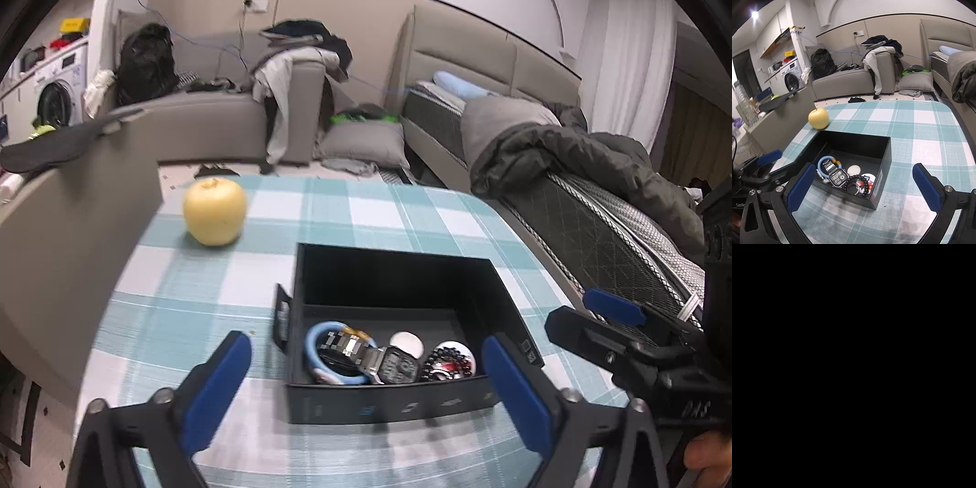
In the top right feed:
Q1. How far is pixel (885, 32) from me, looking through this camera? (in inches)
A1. It's roughly 53.6 in from the lens.

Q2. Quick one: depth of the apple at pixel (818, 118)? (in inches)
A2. Its depth is about 14.9 in.

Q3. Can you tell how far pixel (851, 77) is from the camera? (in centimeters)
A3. Looks like 132.5 cm.

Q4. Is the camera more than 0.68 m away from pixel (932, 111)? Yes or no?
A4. No

